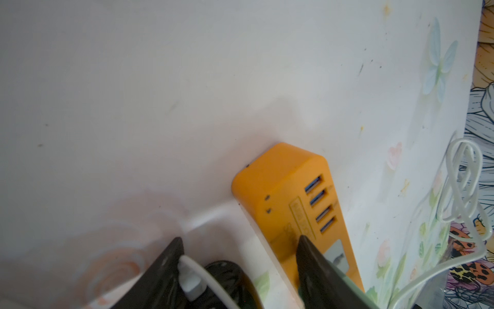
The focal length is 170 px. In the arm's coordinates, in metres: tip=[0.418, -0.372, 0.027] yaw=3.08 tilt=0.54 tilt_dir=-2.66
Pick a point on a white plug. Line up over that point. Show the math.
White plug: pixel (193, 284)
Going straight down, the gripper lands at: (229, 228)
Offset right in the image ≈ -0.026 m
Offset up in the image ≈ -0.016 m
Image right, in the arm's axes = (cos(yaw), sin(yaw)) = (cos(3.08), sin(3.08)) = (-0.998, 0.062)
Image up, in the arm's axes = (-sin(yaw), cos(yaw)) = (-0.062, -0.998)
Move = offset right * image right + offset up * image up = -0.026 * (-0.998, 0.062) + (-0.016) * (-0.062, -0.998) = (0.027, 0.014) m
Target = tip + move = (0.418, -0.372) + (0.027, 0.014) = (0.445, -0.358) m
Distance to move = sqrt(0.027^2 + 0.014^2) = 0.030 m
Lined up to begin with (within 0.02 m)? 0.030 >= 0.02, so no
